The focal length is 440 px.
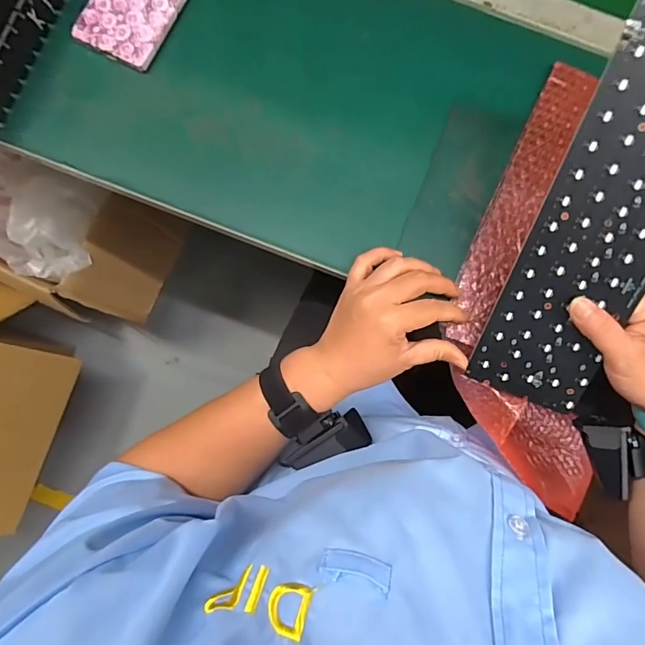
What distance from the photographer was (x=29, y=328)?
100.0 centimetres

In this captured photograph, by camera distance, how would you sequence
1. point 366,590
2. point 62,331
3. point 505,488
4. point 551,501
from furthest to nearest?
point 62,331, point 551,501, point 505,488, point 366,590

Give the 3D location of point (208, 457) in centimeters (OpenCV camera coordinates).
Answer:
(-9.7, 11.7, 38.4)

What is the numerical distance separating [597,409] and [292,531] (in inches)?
15.28

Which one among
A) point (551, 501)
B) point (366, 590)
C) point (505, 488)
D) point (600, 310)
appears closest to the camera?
point (366, 590)

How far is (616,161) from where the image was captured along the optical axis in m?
0.284

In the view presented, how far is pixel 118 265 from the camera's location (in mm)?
855

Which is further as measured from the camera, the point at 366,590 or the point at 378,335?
the point at 378,335

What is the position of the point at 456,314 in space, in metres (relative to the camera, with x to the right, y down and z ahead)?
(0.115, -0.006, 0.363)

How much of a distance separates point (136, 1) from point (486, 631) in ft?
1.846

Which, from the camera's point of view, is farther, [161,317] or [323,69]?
[161,317]

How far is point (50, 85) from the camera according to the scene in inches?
17.22

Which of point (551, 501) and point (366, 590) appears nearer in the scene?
point (366, 590)

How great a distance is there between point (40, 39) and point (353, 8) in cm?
30.2

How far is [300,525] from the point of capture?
22.1cm

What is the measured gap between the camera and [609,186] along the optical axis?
0.953ft

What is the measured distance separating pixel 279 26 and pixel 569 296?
37.7 centimetres

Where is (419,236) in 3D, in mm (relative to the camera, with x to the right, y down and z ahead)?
(95, -83, 417)

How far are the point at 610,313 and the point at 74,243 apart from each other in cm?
80.4

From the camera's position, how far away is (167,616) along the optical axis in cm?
17.9

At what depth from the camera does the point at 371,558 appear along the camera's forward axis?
20.8 centimetres

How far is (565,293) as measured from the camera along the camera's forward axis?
0.324 metres

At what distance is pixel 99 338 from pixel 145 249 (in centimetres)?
32.0
